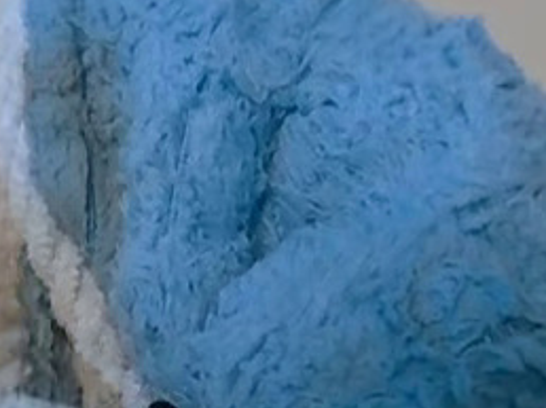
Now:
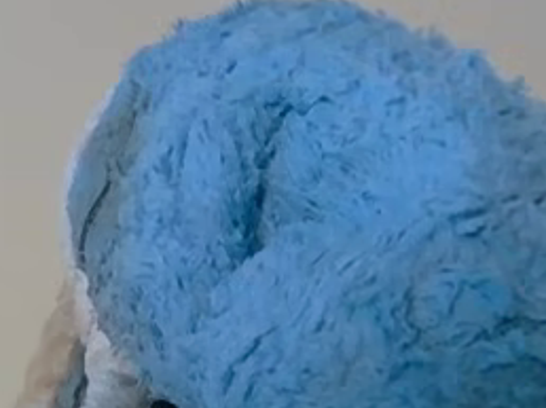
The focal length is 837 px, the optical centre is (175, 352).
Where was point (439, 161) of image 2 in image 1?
moved
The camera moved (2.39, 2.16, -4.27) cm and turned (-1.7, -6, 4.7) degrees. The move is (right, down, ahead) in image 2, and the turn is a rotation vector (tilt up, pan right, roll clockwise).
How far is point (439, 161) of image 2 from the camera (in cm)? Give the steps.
Same point in image 1: it moved, so can't triangulate
Depth: about 8.3 cm
